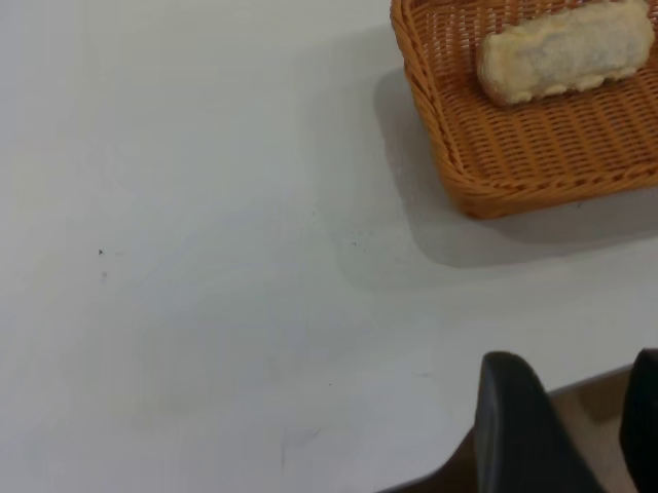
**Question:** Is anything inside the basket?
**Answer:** Yes, a pale, lumpy, oblong item is in it.

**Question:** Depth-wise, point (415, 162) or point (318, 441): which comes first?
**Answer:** point (318, 441)

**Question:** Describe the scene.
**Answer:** A white tabletop with a few small marks fills most of the view. A brown woven basket at the upper right holds a pale, oblong item that looks like bread or a food replica. Dark gripper fingers show at the lower right, near the table's edge.

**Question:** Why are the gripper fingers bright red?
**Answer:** They aren't red; the gripper fingers are black.

